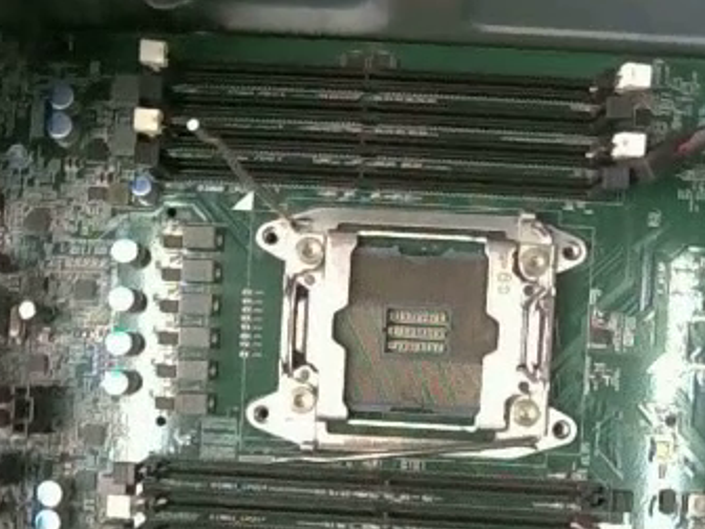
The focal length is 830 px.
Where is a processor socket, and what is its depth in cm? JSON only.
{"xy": [418, 326], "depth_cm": 26.3}
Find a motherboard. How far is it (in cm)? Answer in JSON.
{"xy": [361, 357], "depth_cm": 26.3}
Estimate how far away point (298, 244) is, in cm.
25.9
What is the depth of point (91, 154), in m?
0.27
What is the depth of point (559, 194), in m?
0.26
